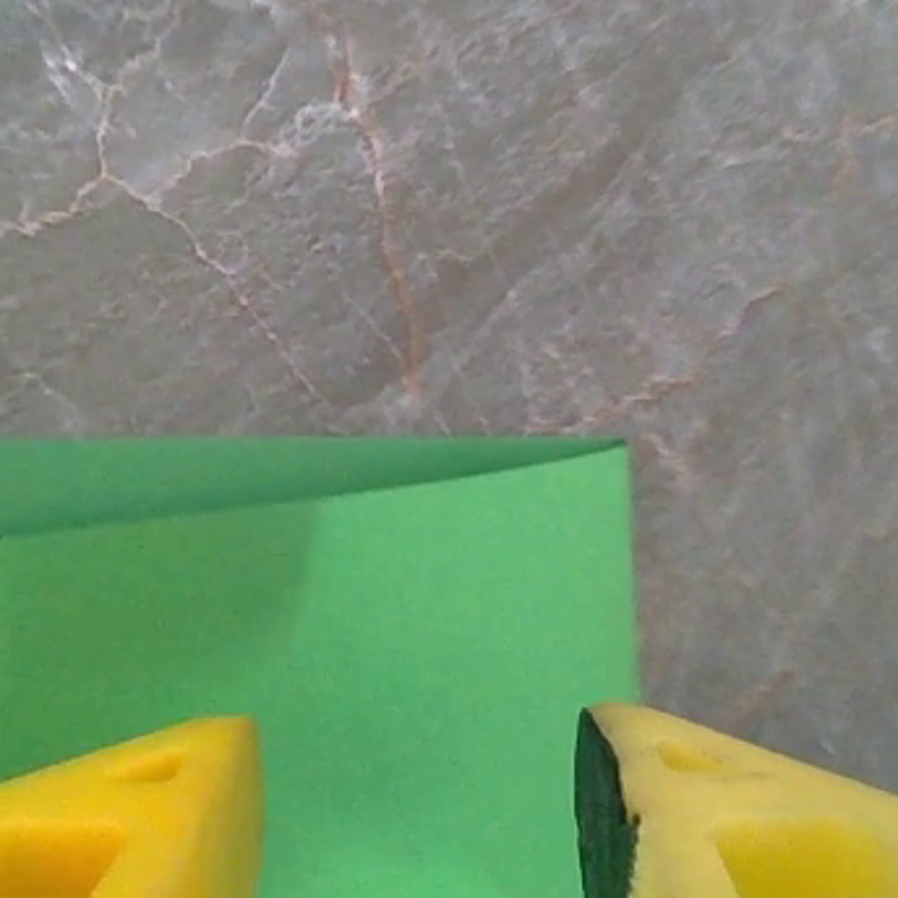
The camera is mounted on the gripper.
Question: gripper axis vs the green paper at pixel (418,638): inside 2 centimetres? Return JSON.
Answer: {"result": true}

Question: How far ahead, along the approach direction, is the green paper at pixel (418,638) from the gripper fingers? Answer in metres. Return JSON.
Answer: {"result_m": 0.026}

